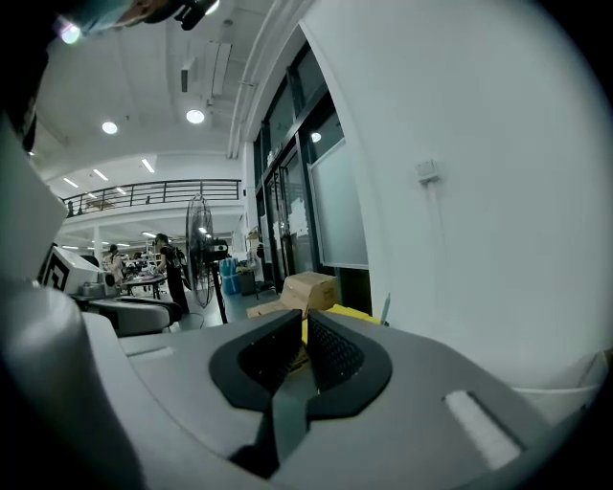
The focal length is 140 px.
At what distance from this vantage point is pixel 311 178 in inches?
67.50

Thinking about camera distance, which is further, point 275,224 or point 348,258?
point 275,224

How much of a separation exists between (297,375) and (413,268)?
112.3 centimetres

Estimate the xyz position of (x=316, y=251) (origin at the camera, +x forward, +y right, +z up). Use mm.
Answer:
(1698, 124, -116)

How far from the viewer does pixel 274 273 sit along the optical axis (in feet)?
10.116

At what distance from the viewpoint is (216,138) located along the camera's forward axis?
3878 mm

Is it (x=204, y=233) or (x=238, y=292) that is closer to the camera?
(x=204, y=233)

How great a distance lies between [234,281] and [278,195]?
2377mm

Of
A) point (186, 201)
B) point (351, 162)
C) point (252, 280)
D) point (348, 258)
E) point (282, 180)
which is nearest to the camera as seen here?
point (351, 162)

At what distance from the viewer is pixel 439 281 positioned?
0.462 metres

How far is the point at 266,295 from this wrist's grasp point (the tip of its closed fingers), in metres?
3.221

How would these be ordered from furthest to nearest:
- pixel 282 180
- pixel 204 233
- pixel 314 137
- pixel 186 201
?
1. pixel 186 201
2. pixel 282 180
3. pixel 314 137
4. pixel 204 233

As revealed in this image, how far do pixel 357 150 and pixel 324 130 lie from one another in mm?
1147

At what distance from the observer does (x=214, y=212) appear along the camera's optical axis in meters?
4.222

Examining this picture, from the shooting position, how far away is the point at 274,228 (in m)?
2.974

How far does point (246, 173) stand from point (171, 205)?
100.69 inches

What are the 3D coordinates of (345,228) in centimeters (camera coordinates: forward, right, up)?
(137.5, 38.0, 12.7)

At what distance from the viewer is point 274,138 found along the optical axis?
2850 mm

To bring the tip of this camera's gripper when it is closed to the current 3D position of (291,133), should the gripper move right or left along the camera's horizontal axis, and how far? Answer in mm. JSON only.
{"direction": "left", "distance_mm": 199}

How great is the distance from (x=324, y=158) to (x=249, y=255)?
2.969 m

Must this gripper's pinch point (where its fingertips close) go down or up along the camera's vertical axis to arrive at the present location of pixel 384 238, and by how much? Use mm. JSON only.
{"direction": "up", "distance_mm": 66}

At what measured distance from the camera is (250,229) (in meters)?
3.786

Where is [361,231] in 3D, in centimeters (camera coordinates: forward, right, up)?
(120.7, 48.0, 8.8)

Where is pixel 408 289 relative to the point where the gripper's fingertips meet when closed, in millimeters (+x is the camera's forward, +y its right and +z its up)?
(470, 484, -171)

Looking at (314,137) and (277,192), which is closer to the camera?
(314,137)

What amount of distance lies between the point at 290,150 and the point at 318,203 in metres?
1.111

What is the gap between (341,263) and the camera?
1472 millimetres
